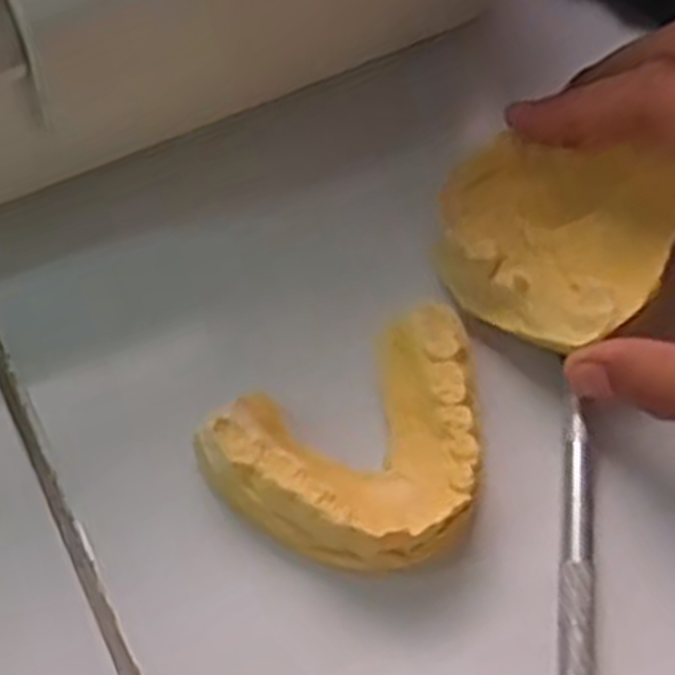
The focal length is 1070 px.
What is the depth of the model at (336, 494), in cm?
25.2
